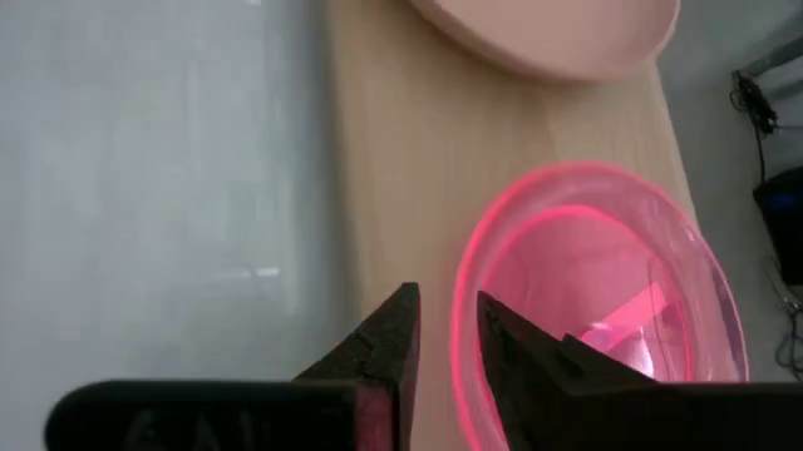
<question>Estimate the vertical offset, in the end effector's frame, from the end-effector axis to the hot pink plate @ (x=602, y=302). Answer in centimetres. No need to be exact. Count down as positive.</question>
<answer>4</answer>
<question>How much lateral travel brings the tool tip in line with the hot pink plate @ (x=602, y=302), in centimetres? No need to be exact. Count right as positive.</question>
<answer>8</answer>
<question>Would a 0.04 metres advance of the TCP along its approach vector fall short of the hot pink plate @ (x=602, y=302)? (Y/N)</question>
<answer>Y.</answer>
